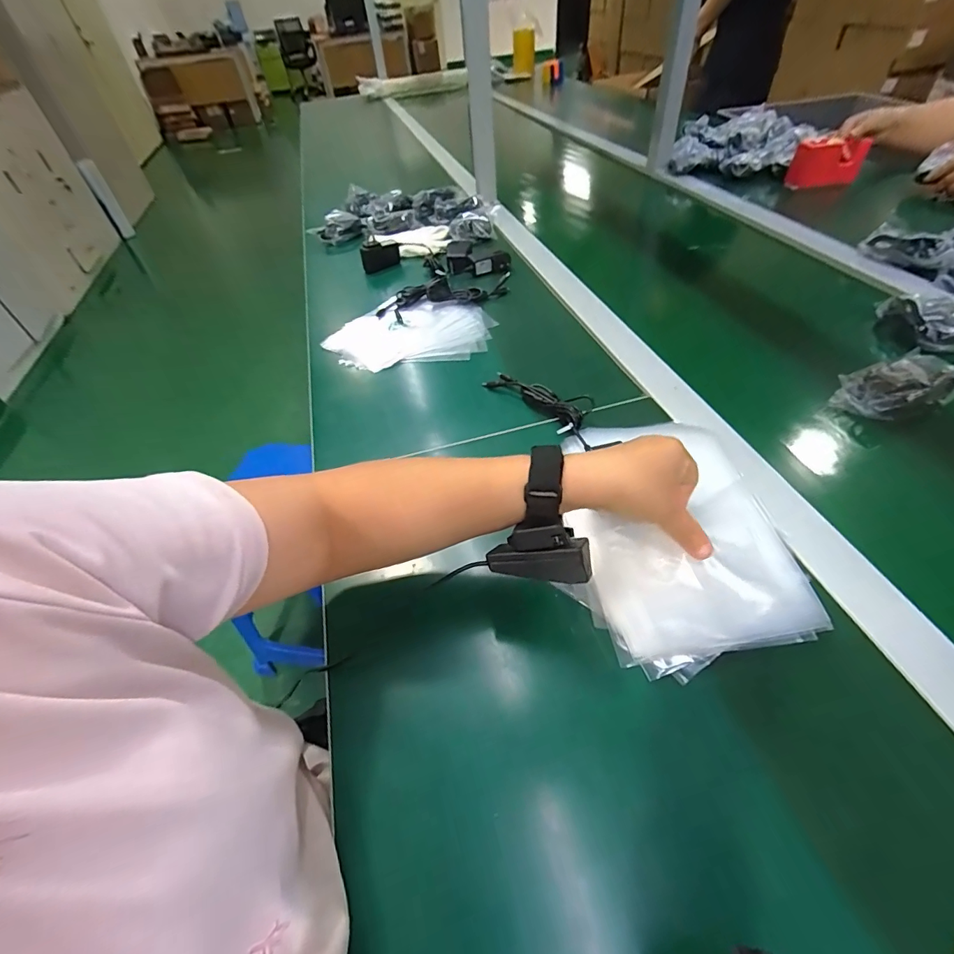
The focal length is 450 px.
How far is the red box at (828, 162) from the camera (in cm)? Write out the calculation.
Opposite edges: (784, 185), (871, 139)
True size ≈ 20.9 cm
Size in pixels = √((871 - 784)² + (185 - 139)²) = 98 px
Depth = focal length × true size / size in pixels = 450 × 20.9 / 98 = 96.0 cm
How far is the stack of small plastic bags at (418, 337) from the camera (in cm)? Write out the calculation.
Opposite edges: (321, 347), (494, 321)
True size ≈ 26.4 cm
Size in pixels = √((494 - 321)² + (347 - 321)²) = 175 px
Depth = focal length × true size / size in pixels = 450 × 26.4 / 175 = 67.9 cm
